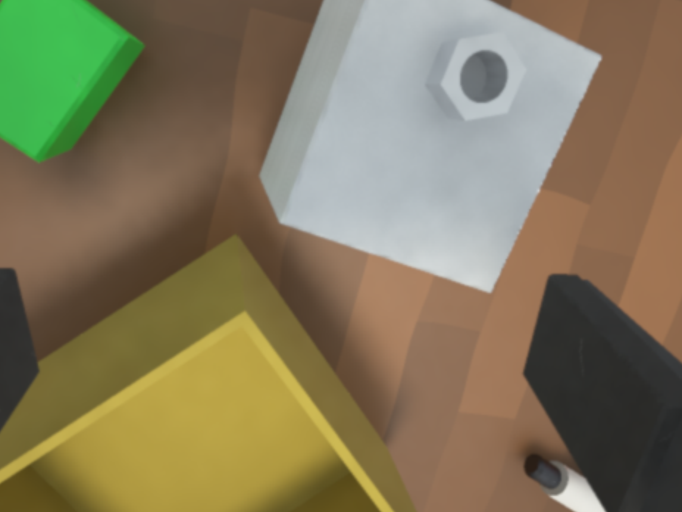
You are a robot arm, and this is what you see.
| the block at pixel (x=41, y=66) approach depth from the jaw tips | 41 mm |
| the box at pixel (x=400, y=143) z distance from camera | 110 mm |
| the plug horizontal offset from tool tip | 114 mm right |
